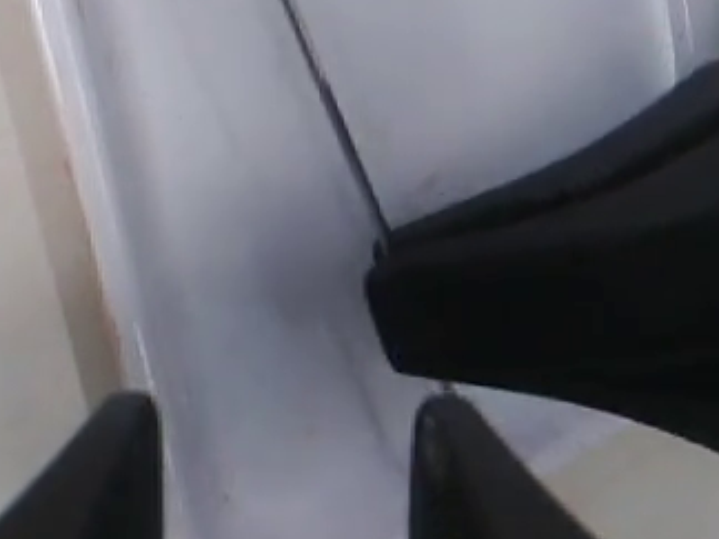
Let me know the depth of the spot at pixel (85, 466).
Roughly 98 millimeters.
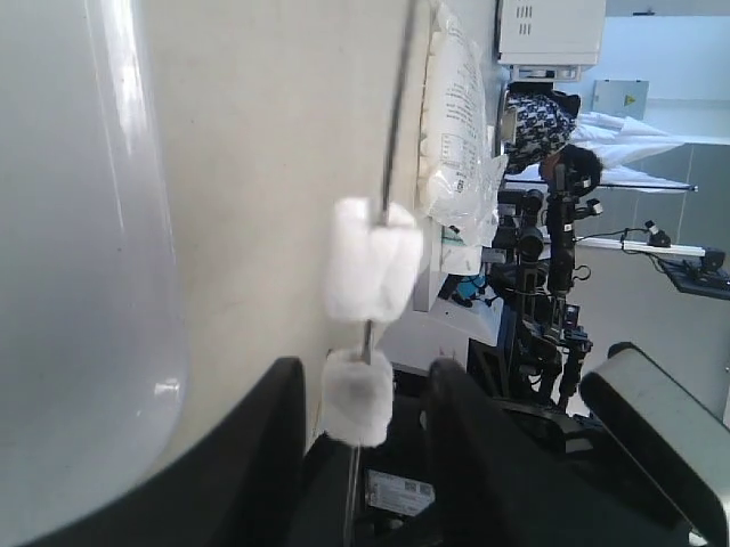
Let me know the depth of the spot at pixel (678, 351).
Roughly 3782 millimeters.
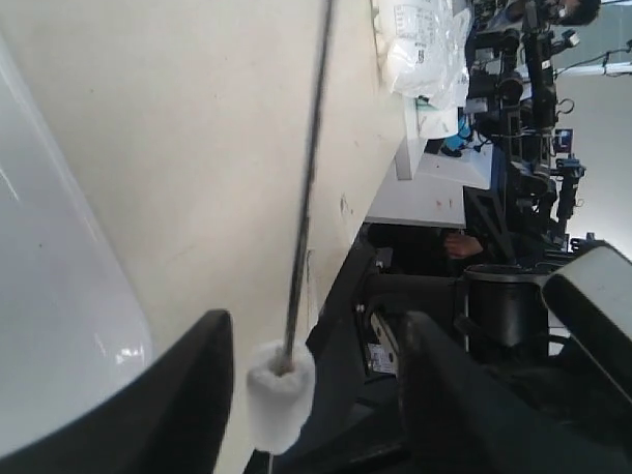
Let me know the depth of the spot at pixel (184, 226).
Roughly 277 millimeters.
